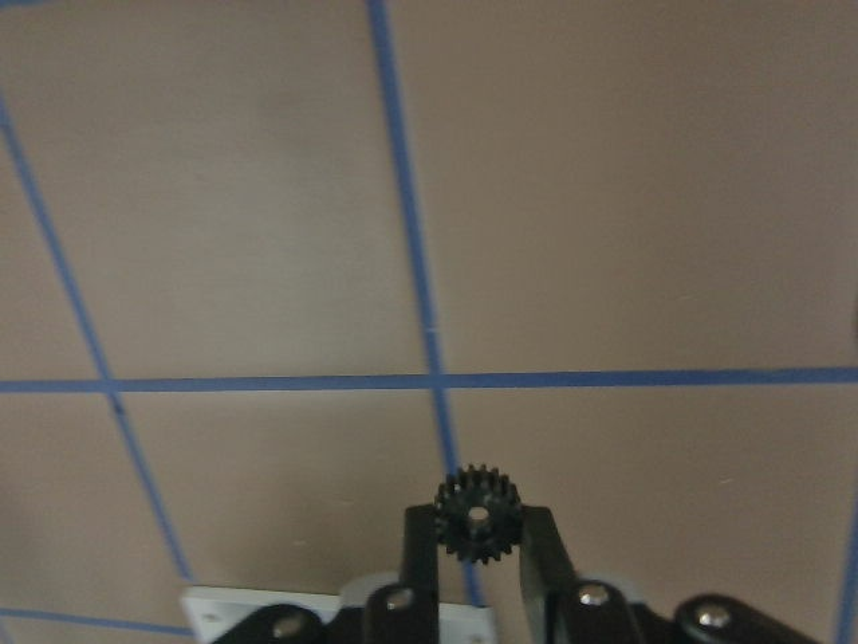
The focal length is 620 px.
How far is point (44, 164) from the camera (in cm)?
39.3
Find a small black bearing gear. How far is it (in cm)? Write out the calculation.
Location: (477, 503)
Edges: (477, 468), (477, 560)
Size in pixels = 560 - 468 = 92 px
Actual size ≈ 2.0 cm
Depth = focal length · actual size / size in pixels = 620 · 2.0 / 92 = 13.5 cm
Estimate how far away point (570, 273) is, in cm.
34.8
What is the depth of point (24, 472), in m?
0.542
